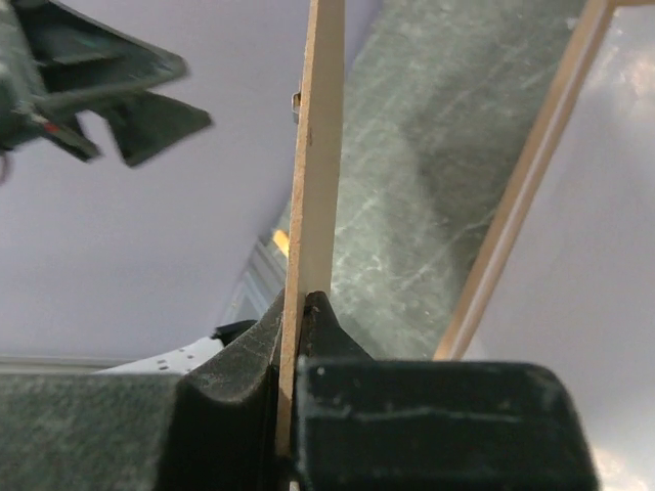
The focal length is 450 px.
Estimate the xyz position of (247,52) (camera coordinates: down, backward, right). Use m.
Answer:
(-0.274, -0.626, -0.114)

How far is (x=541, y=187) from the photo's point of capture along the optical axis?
0.404 metres

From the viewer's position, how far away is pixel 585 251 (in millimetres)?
365

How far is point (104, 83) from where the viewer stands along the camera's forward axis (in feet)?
0.831

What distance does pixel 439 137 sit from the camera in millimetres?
520

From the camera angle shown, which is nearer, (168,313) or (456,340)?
(456,340)

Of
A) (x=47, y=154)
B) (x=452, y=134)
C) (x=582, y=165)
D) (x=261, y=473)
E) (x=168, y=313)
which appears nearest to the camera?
(x=261, y=473)

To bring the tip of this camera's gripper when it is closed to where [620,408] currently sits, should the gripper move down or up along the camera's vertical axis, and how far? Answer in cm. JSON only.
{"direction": "down", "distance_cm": 10.2}

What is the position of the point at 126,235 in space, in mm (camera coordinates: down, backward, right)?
(-15, -672, -307)

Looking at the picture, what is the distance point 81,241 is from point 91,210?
0.052 m

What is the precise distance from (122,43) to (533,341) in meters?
0.383

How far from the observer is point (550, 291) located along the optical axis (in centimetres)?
38.2

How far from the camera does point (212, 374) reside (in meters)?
0.077

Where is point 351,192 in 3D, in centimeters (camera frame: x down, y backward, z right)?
(-7.4, -62.5, 3.4)

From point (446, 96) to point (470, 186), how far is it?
0.125 meters

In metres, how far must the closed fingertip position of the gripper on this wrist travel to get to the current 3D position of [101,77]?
0.199

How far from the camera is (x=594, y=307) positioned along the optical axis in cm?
35.3

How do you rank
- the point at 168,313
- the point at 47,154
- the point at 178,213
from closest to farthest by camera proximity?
the point at 47,154 < the point at 178,213 < the point at 168,313

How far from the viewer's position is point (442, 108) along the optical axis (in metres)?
0.525

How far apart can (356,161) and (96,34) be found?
415 millimetres

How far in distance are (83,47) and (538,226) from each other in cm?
37.5

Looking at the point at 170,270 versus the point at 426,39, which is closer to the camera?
the point at 426,39

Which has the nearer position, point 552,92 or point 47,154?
point 552,92

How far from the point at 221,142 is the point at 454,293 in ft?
1.364

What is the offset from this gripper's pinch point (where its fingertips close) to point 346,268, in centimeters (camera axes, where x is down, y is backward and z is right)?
(1.3, -45.2, 3.3)

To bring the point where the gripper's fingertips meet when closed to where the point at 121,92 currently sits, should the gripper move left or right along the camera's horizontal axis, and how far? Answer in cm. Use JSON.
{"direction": "left", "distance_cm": 11.3}

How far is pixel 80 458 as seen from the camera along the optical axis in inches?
1.14
